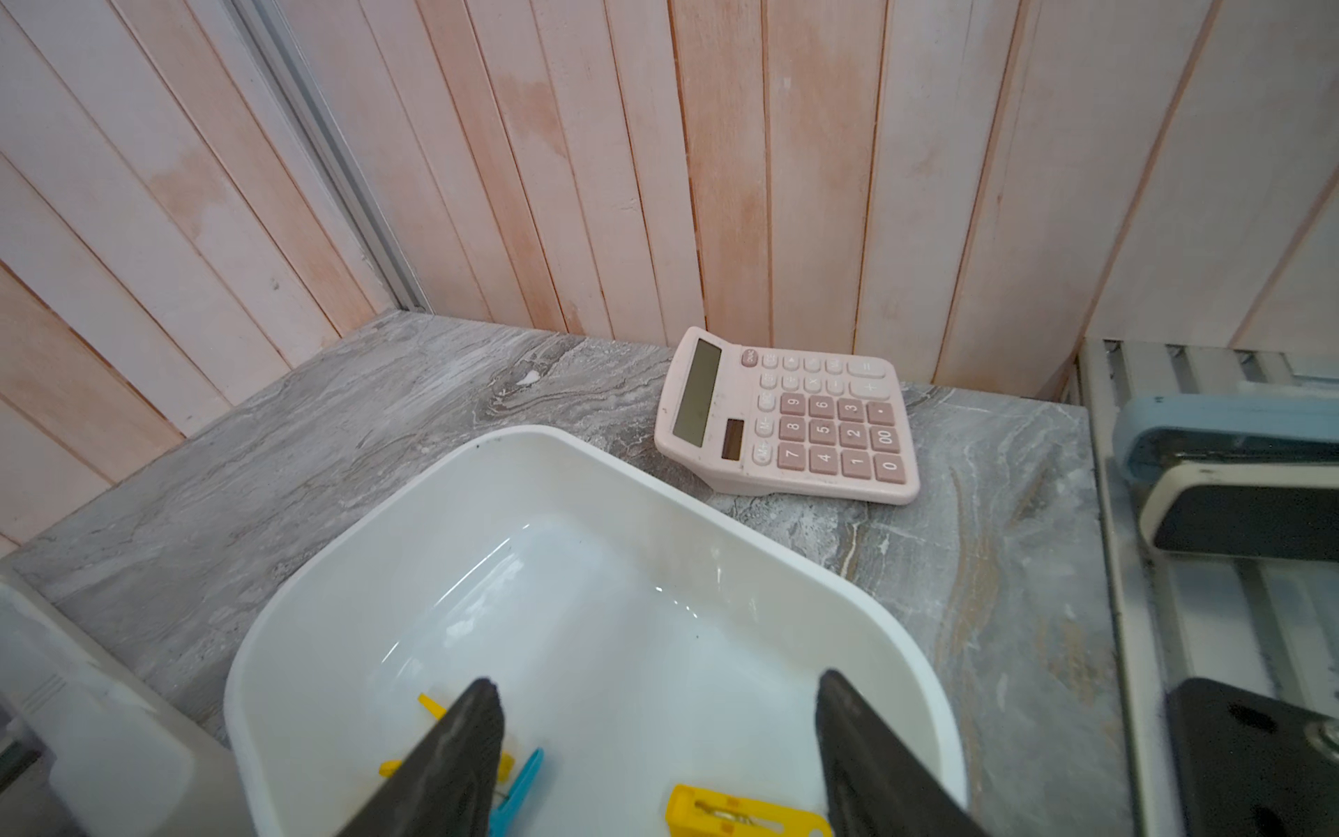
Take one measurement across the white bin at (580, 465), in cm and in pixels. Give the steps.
True size ~ 24.2 cm
Edge pixels: (249, 631), (905, 631)
Size in the image = 905 - 249 = 656 px
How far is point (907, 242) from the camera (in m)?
0.330
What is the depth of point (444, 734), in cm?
7.8
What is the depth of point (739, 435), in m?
0.276
